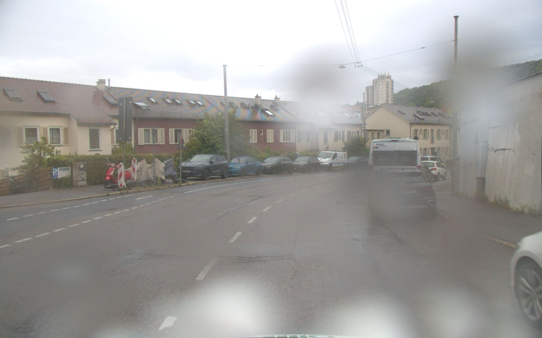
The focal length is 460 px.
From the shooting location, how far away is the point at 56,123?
35.6 metres

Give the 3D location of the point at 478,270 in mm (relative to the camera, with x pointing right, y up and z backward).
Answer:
(3042, -1493, -6840)

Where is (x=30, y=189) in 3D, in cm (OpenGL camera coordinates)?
(-1228, -109, -2281)

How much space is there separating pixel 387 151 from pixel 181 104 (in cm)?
3329

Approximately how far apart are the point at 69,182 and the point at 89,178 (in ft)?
4.79

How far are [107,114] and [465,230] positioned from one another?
34486mm

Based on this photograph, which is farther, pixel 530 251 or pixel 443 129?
pixel 443 129

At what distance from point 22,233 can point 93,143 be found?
2894 centimetres

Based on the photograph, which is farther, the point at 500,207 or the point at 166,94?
the point at 166,94

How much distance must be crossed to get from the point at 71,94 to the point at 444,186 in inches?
1232

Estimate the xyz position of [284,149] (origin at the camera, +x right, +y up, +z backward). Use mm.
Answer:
(981, 1658, -47489)

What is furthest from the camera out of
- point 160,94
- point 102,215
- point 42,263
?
point 160,94

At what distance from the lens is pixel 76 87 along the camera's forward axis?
4120 centimetres

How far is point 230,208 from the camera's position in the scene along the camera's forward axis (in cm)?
1549

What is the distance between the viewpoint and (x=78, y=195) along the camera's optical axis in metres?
19.2

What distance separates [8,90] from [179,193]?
75.2 ft

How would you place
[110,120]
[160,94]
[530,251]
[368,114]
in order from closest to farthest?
1. [530,251]
2. [110,120]
3. [160,94]
4. [368,114]

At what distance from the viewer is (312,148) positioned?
6045 centimetres

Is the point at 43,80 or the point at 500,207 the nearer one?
the point at 500,207

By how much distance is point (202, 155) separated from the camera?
30.3 m

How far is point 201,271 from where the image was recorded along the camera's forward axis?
21.6ft

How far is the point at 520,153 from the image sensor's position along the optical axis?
14157 millimetres

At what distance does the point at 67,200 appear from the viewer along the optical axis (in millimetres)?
17335
